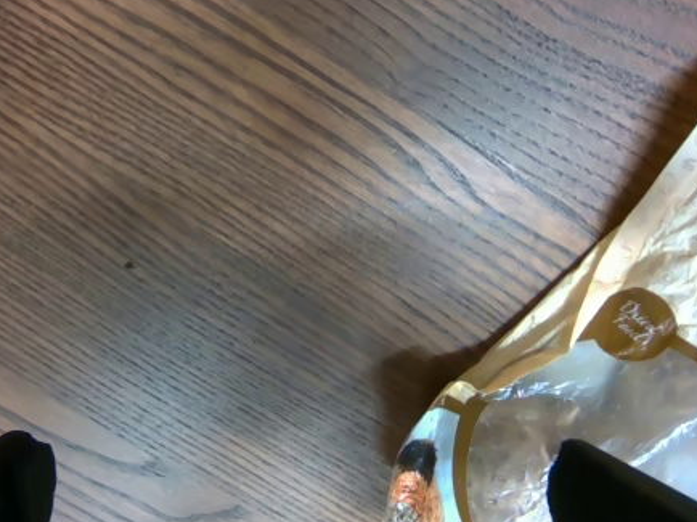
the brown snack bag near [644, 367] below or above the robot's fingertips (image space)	above
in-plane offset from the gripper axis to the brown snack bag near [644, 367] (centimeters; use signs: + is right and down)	10.8, 2.3
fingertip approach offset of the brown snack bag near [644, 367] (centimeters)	6.1
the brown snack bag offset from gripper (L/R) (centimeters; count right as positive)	10.8
